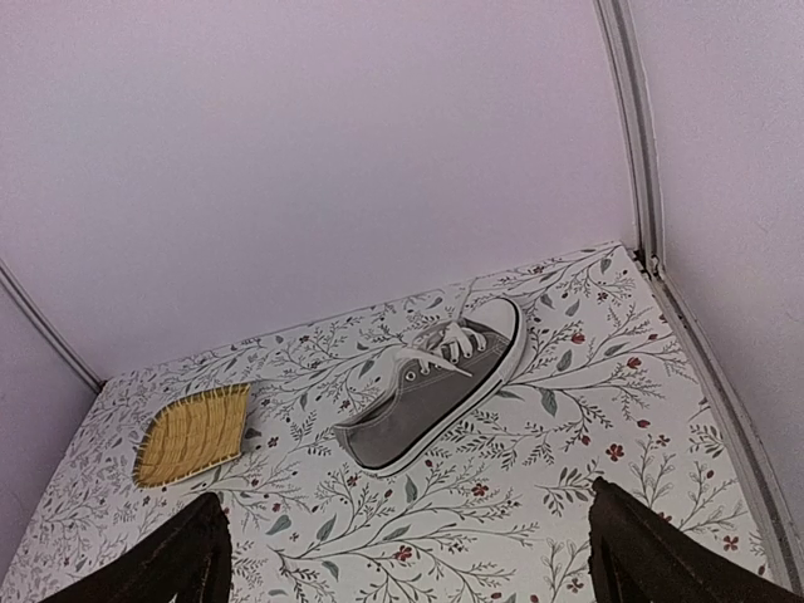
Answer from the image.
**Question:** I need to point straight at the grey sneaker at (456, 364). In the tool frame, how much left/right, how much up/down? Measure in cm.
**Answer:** Go 5.4 cm to the right and 16.0 cm down.

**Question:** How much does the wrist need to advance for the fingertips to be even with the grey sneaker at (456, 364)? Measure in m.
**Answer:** Approx. 0.304 m.

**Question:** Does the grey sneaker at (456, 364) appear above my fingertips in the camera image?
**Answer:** Yes.

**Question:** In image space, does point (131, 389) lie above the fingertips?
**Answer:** Yes.

